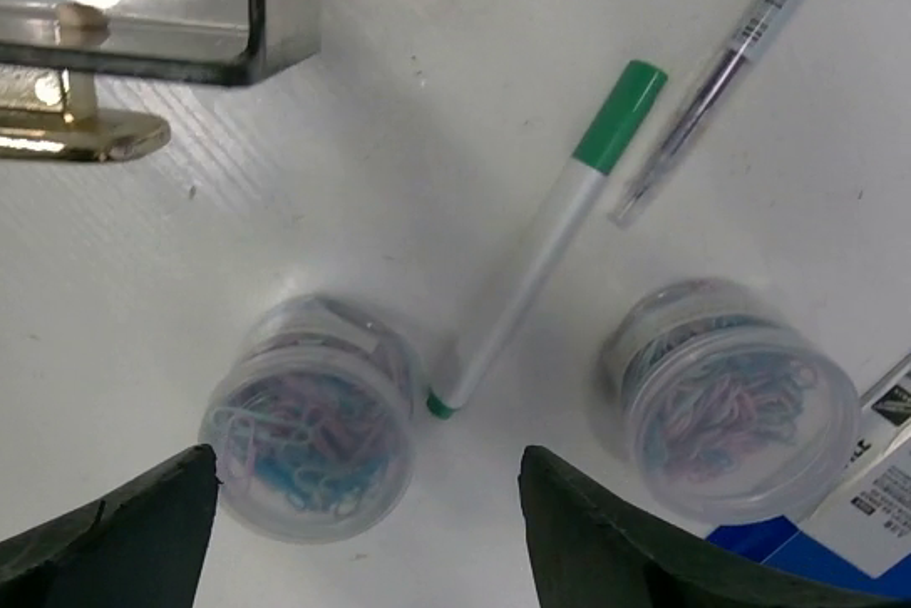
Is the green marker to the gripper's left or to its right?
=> right
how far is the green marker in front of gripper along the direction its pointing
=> 87 mm
